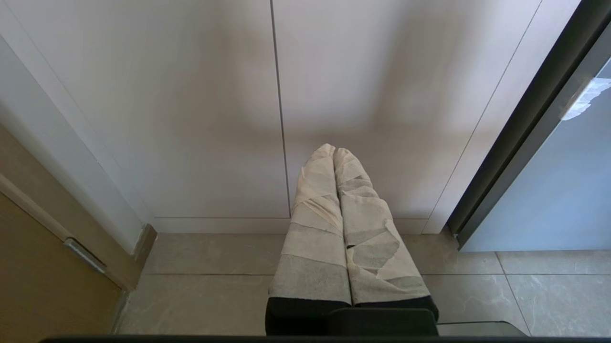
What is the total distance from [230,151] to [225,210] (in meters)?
0.280

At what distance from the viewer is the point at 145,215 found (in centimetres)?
102.3

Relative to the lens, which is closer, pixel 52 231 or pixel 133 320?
pixel 52 231

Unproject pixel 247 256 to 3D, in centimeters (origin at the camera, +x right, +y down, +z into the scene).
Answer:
(-20.0, 28.4, 107.9)

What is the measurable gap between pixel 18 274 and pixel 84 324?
25.1 cm

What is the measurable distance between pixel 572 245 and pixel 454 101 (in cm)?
77.1

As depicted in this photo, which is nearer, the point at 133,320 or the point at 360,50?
the point at 360,50

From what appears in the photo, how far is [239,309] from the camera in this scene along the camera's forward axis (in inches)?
37.93

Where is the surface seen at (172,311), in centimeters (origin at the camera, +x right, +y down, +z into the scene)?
(-40.7, 42.1, 95.4)

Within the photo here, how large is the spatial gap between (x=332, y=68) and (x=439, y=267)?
77.6 cm

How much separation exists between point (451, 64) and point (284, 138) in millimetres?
396

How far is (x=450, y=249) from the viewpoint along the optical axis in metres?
1.085

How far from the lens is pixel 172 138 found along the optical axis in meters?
0.770

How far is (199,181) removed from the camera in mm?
898

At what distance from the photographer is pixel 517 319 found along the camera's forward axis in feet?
3.080

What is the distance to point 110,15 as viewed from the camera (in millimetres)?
543

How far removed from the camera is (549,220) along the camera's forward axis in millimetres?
922

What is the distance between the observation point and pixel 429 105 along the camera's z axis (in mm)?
702

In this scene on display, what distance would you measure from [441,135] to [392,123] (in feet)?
0.436

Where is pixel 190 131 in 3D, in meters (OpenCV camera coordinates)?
(-0.277, -0.099, 0.752)
